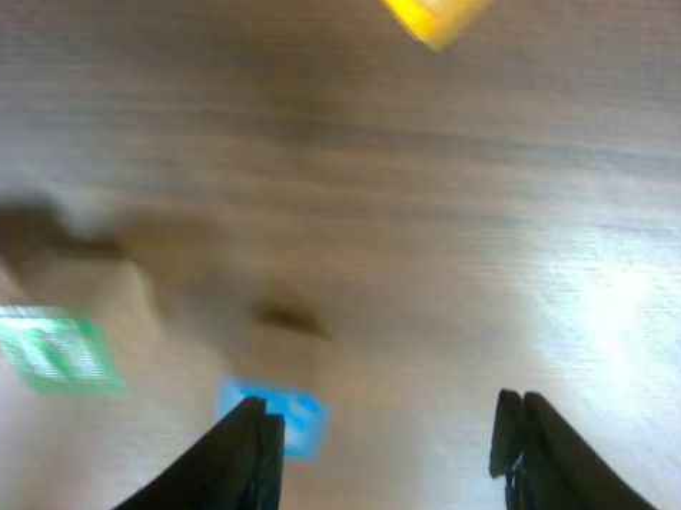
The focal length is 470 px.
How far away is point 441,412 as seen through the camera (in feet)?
0.599

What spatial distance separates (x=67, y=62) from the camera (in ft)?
0.408

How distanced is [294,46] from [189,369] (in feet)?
0.408

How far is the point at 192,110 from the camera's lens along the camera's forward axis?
0.128 meters

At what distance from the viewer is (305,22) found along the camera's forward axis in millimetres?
116

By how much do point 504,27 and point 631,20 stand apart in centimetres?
3.1

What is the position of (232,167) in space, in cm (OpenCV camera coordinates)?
(-3.1, -2.5, 13.6)

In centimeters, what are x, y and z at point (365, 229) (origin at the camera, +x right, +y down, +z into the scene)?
(0.8, -0.8, 14.3)

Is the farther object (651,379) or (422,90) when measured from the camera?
(651,379)

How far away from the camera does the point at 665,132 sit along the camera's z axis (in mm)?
122

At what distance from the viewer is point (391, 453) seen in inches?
7.74

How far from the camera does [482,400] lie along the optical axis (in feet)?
0.585

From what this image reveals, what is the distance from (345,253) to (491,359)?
0.069 meters

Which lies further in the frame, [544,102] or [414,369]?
[414,369]

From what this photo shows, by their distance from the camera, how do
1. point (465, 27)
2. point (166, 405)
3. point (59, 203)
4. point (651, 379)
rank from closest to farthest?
point (465, 27) < point (59, 203) < point (651, 379) < point (166, 405)

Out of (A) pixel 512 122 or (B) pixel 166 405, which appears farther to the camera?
(B) pixel 166 405

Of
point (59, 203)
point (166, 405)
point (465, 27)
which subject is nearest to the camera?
point (465, 27)

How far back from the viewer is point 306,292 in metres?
0.157

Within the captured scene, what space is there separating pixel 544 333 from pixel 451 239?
0.171ft

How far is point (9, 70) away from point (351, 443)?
131 mm

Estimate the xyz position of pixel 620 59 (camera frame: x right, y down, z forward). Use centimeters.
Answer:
(7.1, -5.0, 11.4)

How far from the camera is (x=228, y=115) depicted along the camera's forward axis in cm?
12.8

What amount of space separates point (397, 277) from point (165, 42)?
0.094 meters
